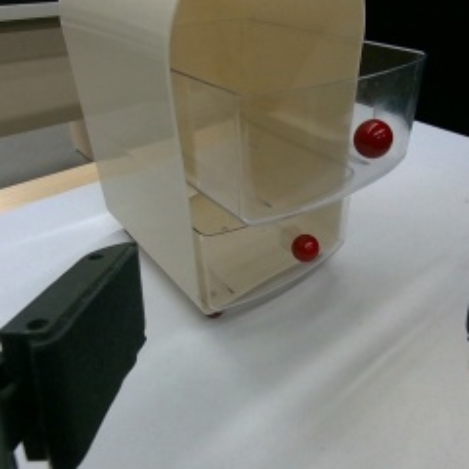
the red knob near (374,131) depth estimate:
19cm
